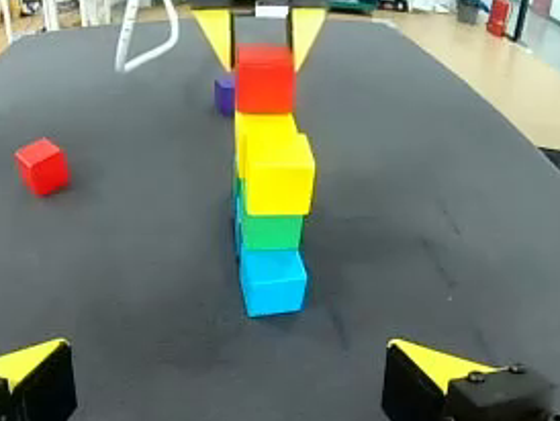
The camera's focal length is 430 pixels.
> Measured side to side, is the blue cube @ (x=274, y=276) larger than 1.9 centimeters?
Yep
